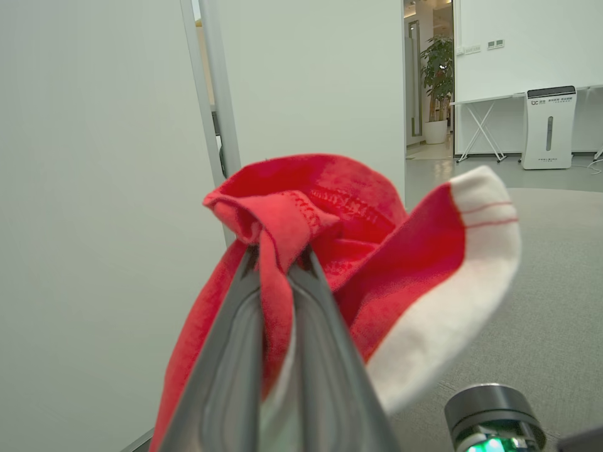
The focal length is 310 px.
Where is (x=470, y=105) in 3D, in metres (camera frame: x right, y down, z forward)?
(1.944, -1.399, 3.684)

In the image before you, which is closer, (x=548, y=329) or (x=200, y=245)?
(x=548, y=329)

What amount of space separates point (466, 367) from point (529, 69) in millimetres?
3819

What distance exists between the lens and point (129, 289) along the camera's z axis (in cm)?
58.7

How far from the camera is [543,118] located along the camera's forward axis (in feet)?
9.329

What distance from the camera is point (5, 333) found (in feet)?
1.441

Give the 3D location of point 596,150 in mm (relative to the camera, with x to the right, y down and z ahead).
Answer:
(2777, -715, 3035)

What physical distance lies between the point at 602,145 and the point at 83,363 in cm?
416.4

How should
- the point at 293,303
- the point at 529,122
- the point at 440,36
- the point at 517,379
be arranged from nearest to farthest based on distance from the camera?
the point at 293,303 < the point at 517,379 < the point at 529,122 < the point at 440,36

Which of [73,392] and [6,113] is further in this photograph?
[73,392]

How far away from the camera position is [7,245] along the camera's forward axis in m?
0.430

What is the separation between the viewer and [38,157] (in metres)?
0.446

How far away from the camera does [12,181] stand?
42.5cm

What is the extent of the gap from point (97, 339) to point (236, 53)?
0.688 meters

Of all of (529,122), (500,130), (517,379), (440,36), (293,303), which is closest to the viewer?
(293,303)

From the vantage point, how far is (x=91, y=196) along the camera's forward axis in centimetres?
51.4

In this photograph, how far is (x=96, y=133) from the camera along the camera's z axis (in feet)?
1.663

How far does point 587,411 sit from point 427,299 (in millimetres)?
423

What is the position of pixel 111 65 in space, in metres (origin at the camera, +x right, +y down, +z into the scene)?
(-0.341, -0.290, 0.510)

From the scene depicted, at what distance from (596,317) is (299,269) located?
58.0 cm

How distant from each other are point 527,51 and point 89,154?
4.007m

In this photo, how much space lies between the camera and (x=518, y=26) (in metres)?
3.085

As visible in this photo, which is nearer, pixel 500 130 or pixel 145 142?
pixel 145 142
